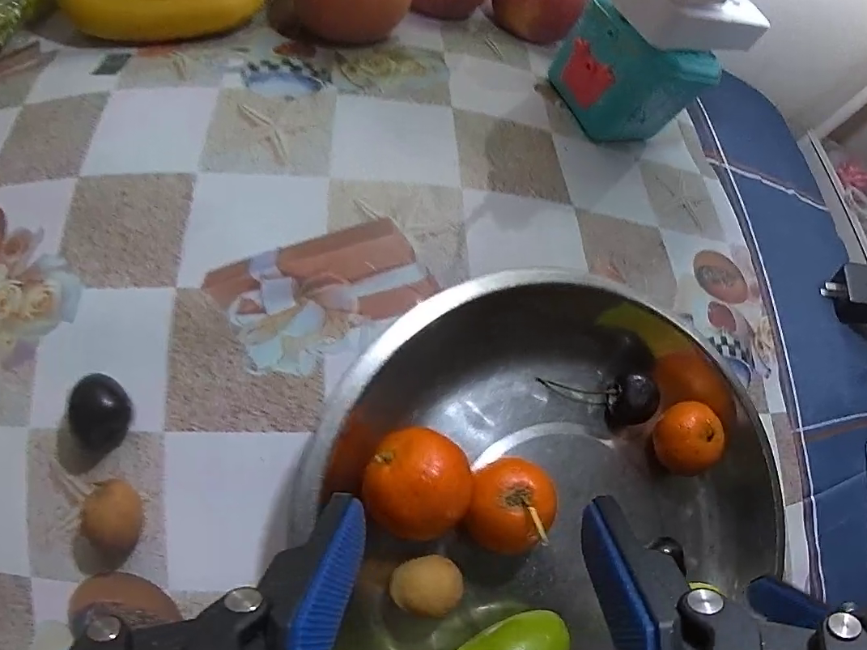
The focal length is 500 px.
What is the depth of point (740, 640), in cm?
6.3
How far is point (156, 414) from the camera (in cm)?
16.9
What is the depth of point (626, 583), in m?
0.083
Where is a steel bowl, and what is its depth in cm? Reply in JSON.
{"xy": [461, 364], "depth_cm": 20.8}
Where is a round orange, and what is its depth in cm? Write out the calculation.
Pixel: (416, 489)
Edges: (387, 530), (448, 439)
Span in pixels = √((448 − 387)² + (530 − 439)²) = 110 px
Physical span ≈ 3.8 cm
Depth = focal length × physical span ÷ span in pixels = 500 × 3.8 ÷ 110 = 17.3 cm
